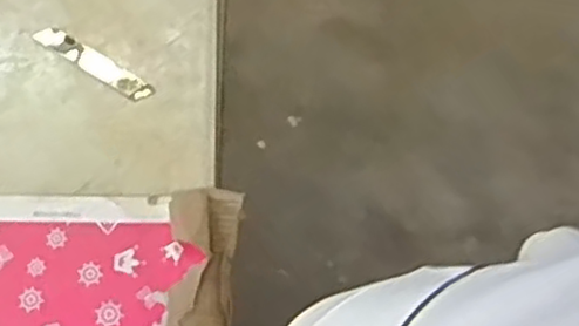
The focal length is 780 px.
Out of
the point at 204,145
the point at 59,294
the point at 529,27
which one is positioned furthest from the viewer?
the point at 529,27

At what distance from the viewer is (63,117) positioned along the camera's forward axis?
56.4 centimetres

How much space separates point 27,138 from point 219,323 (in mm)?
195

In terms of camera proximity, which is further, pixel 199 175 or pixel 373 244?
pixel 373 244

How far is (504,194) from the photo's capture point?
4.339 feet

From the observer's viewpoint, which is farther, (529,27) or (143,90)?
(529,27)

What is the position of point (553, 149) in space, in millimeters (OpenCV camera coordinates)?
(425, -20, 1363)

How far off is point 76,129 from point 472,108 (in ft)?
3.070

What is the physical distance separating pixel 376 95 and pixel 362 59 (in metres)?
0.071

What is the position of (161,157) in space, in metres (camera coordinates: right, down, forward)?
(-0.092, -0.004, 0.554)

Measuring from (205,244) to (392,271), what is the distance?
0.787 metres

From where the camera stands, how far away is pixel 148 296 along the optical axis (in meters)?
0.512

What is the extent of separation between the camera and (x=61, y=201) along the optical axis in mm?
533

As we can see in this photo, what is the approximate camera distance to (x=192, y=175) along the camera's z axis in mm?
547

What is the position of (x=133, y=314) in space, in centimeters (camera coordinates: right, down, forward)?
(-10.3, 10.0, 50.7)

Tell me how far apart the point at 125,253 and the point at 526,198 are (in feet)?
3.059

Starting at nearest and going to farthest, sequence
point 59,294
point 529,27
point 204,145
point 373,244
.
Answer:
point 59,294 < point 204,145 < point 373,244 < point 529,27

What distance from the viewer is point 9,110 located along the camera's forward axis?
0.563m

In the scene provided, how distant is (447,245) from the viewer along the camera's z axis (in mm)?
1280

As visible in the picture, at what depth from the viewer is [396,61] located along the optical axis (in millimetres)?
1380

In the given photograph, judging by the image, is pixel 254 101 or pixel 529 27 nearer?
pixel 254 101

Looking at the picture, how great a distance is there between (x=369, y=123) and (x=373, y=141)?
0.031 m

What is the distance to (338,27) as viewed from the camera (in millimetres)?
1401
